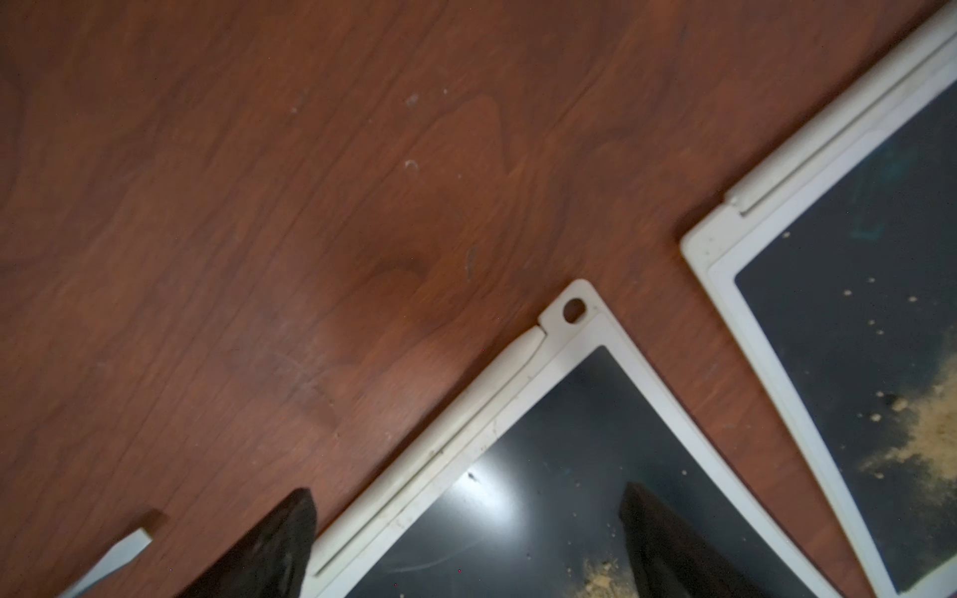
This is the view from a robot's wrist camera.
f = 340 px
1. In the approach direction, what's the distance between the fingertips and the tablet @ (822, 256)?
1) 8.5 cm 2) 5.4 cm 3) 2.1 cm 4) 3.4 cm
2
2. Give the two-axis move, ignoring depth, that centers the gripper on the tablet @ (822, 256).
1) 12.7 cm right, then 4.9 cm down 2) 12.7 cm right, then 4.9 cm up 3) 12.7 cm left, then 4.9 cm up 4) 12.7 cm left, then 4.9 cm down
2
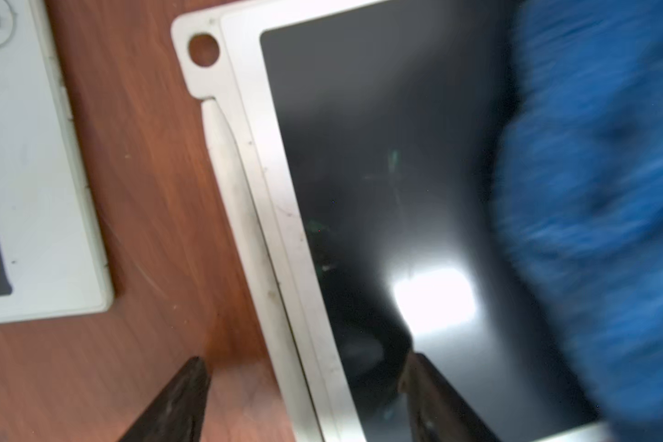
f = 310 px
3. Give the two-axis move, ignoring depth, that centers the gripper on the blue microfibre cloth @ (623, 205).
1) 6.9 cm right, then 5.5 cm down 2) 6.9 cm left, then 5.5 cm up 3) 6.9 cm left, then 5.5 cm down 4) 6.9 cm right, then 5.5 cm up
4
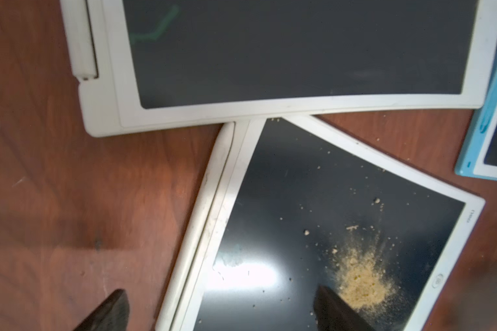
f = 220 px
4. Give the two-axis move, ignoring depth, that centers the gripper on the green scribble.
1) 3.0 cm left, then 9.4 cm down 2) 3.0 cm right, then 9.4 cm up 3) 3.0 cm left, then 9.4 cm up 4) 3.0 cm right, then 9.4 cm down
3
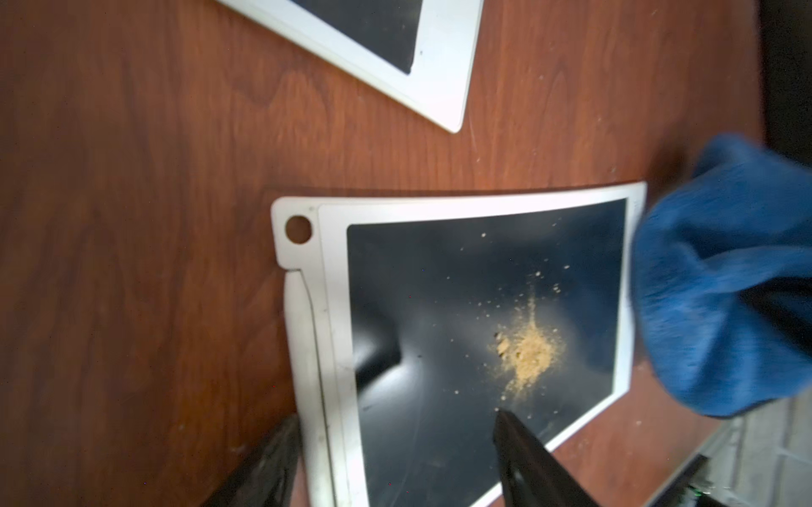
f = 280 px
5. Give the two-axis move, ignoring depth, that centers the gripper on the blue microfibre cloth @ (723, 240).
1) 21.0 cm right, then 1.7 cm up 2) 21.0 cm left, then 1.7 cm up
1
